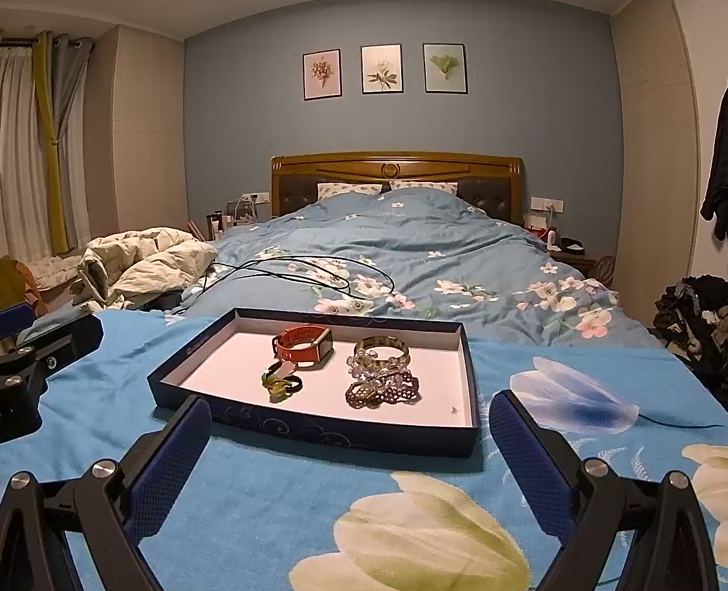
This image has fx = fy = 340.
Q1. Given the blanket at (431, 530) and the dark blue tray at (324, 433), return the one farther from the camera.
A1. the dark blue tray

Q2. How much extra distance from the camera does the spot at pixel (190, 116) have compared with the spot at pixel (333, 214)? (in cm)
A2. ~46.4 cm

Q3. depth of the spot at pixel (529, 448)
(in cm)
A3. ~8.2 cm

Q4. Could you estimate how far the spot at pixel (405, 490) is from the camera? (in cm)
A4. ~21.0 cm

